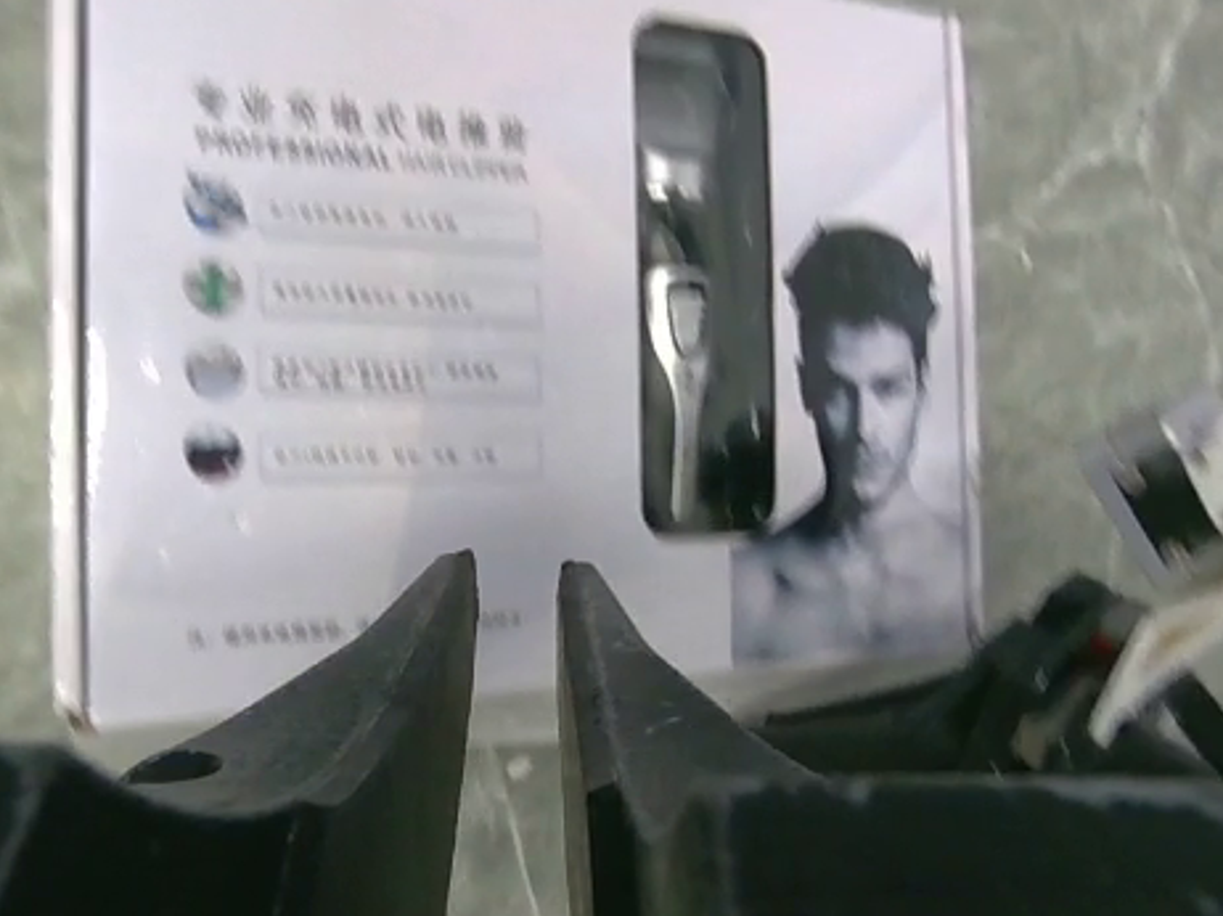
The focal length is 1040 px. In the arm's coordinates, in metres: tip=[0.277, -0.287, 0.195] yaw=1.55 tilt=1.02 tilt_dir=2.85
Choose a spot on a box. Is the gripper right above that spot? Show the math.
Box: pixel (451, 226)
Spot straight below the gripper: (342, 562)
Gap right in the picture ≈ 0.025 m
Gap up in the picture ≈ 0.088 m
Picture right, in the arm's axes = (cos(yaw), sin(yaw)) = (cos(1.55), sin(1.55)) = (0.021, 1.000)
Picture up, in the arm's axes = (-sin(yaw), cos(yaw)) = (-1.000, 0.021)
Move = gap right × picture right + gap up × picture up = 0.025 × (0.021, 1.000) + 0.088 × (-1.000, 0.021) = (-0.087, 0.027) m
New position = tip + move = (0.277, -0.287) + (-0.087, 0.027) = (0.190, -0.260) m
Length of the move = √((-0.087)² + 0.027²) = 0.091 m
Lined up (within 0.02 m)? 0.091 ≥ 0.02, so no
